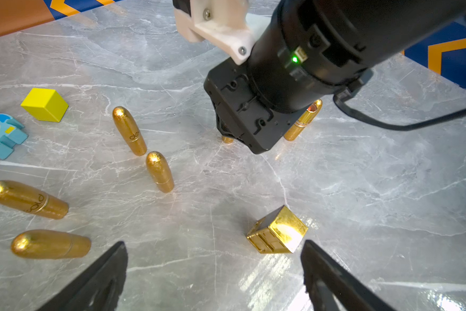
The along-axis distance from the fingertips to the gold cube seen at (278, 231) works out to 0.029m.
To bring the tool in line with the gold cube seen at (278, 231), nudge it right.
